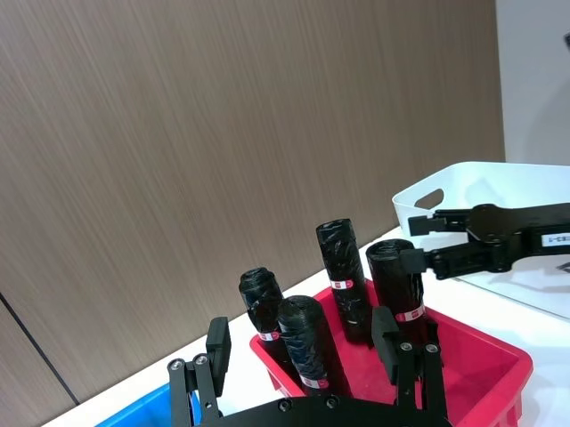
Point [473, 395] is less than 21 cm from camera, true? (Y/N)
N.
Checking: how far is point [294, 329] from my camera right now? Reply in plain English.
I'd estimate 28.7 cm.
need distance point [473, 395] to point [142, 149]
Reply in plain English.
Estimated: 49.6 cm.
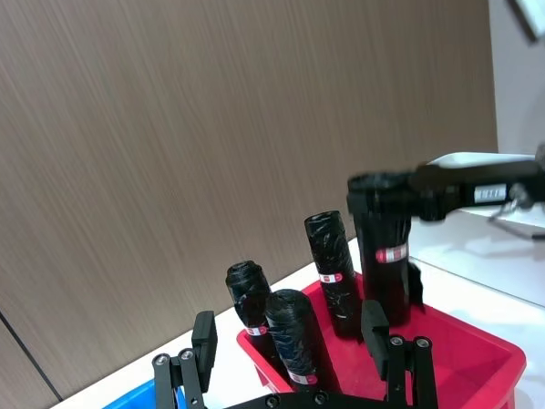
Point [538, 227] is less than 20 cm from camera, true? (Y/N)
N.
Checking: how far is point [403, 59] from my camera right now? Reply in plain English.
I'd estimate 67.4 cm.
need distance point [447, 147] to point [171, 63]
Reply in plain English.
Estimated: 59.0 cm.
